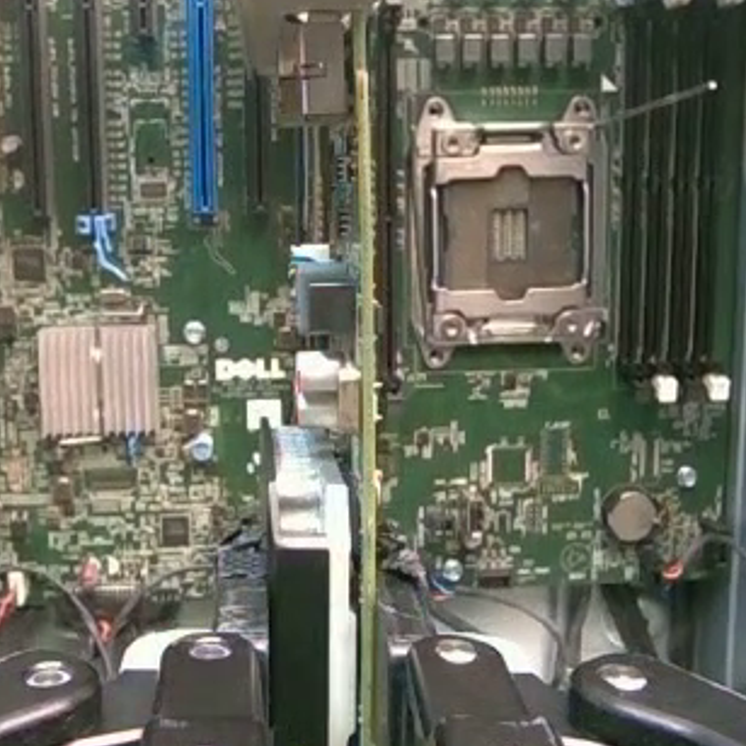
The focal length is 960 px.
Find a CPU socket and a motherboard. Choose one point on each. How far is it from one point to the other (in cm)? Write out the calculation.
CPU socket: at (505, 194), depth ~ 36.0 cm
Motherboard: at (151, 250), depth ~ 36.0 cm
Gap across the image ~ 13.5 cm
Depth gap = 36.0 - 36.0 = 0.0 cm
Straight-line distance = sqrt(gap across the image**2 + depth gap**2) = sqrt(13.5**2 + 0.0**2) = 13.5 cm
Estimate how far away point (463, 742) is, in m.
0.087
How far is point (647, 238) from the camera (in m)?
0.365
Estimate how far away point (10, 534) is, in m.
0.371
